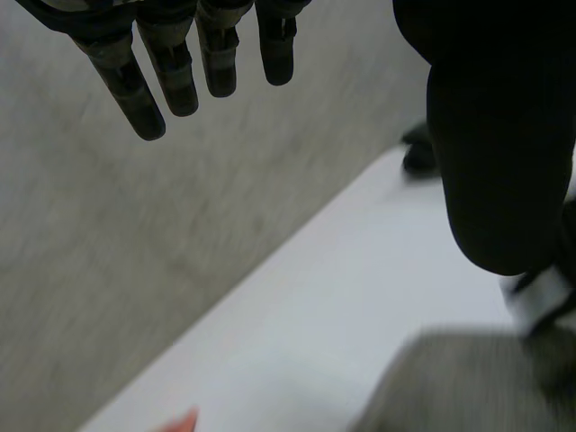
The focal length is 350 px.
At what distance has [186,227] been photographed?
0.662 meters

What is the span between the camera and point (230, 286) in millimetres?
706

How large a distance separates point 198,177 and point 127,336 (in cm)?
30.8

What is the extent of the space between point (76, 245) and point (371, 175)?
629 millimetres

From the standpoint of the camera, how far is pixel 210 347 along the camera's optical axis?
54.2cm

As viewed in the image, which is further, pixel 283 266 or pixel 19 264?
pixel 283 266

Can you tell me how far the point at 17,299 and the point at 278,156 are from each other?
52.9 centimetres

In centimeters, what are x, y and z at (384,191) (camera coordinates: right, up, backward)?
(19.3, 5.6, -71.1)

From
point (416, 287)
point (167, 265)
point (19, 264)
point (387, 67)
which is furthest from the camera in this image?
point (387, 67)

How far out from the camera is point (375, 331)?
0.375 m

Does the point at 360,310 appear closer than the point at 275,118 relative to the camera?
Yes

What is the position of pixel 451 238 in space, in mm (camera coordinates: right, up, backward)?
(207, -24, -448)

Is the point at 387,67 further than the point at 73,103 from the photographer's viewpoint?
Yes

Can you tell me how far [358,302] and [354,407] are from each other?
0.474 feet

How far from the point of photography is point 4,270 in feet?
1.676

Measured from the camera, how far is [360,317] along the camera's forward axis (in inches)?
16.11

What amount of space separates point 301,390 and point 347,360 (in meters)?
0.057

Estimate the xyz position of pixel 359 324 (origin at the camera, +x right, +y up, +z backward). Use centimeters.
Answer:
(8.0, -11.9, -39.8)

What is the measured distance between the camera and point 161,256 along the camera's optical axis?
635 mm

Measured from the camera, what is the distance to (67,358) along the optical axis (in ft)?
1.797

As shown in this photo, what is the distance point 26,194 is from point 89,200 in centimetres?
8.4

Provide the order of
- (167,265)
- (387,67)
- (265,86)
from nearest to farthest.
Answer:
1. (167,265)
2. (265,86)
3. (387,67)

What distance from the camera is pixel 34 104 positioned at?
54.1 centimetres
